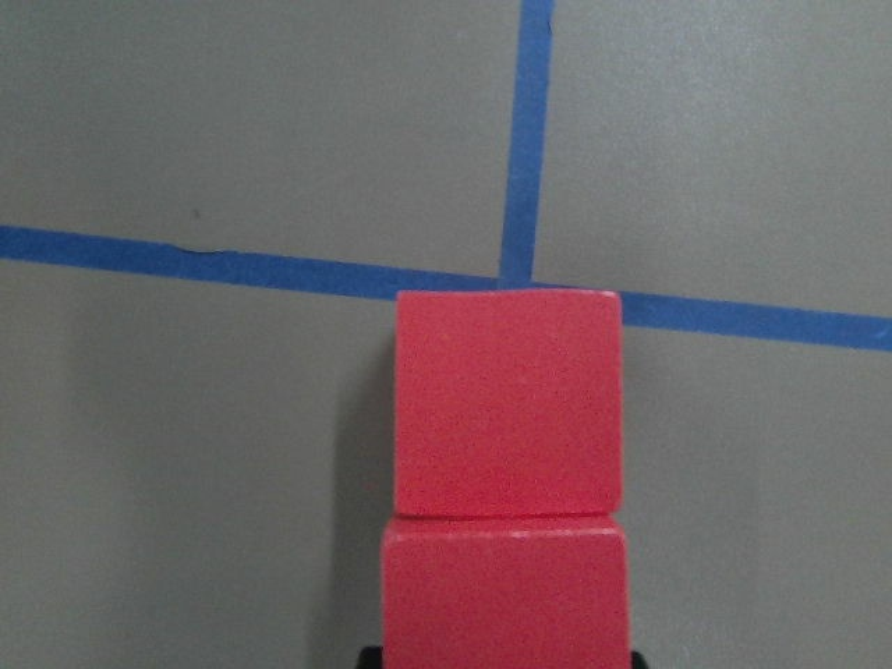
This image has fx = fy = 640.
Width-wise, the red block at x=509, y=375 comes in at 5.0 cm.
